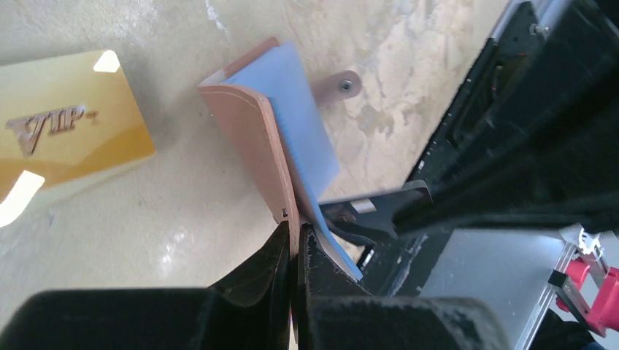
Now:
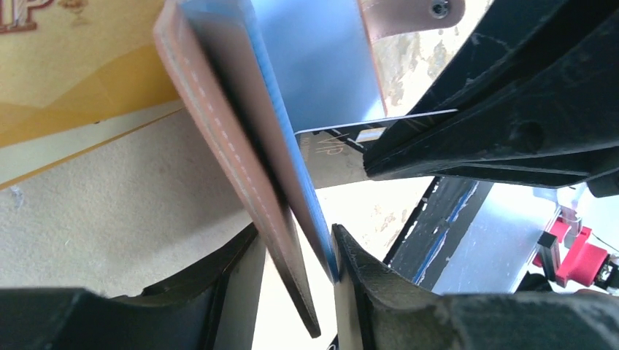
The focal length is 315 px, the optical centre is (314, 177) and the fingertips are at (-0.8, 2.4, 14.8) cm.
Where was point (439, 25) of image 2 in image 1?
[350, 95]
